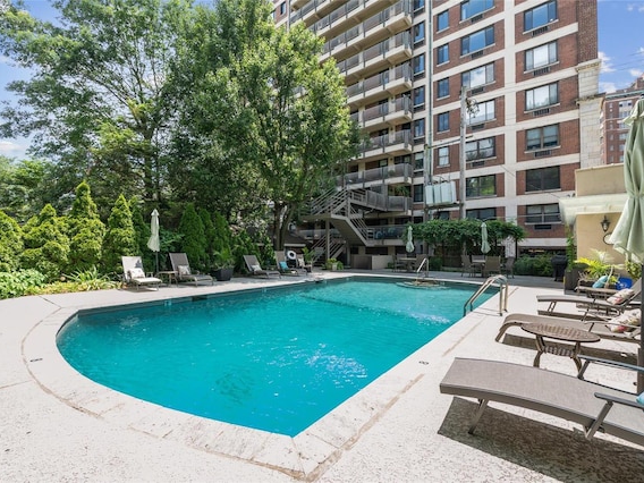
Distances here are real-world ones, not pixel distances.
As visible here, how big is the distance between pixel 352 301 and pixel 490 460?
8.77 m

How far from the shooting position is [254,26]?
17585 mm

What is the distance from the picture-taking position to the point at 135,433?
252 cm

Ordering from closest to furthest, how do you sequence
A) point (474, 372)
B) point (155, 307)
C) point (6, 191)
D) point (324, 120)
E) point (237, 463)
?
1. point (237, 463)
2. point (474, 372)
3. point (155, 307)
4. point (324, 120)
5. point (6, 191)

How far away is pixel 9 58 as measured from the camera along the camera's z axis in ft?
56.8

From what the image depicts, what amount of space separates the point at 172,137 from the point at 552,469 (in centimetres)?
1927

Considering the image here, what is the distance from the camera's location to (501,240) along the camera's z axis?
67.6 ft

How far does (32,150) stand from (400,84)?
79.9 feet

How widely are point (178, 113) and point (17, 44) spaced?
8.52 meters

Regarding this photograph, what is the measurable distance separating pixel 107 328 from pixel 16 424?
4.93m

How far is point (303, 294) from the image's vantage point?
12.6m

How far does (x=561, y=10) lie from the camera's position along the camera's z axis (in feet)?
68.3

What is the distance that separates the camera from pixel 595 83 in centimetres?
1975

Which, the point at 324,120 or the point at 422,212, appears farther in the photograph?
the point at 422,212

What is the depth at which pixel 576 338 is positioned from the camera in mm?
3720

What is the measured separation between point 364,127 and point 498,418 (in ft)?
90.5

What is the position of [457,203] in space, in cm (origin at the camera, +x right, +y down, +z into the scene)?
(910, -256, 2307)

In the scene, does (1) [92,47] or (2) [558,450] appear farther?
(1) [92,47]

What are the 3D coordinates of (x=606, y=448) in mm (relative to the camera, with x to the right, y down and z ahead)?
(2027, 1478, 2471)

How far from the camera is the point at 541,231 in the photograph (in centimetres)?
2163

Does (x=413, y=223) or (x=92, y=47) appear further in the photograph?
(x=413, y=223)

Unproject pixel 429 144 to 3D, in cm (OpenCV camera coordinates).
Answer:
(812, -737, 2597)

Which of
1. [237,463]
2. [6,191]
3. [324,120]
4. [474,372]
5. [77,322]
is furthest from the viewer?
[6,191]
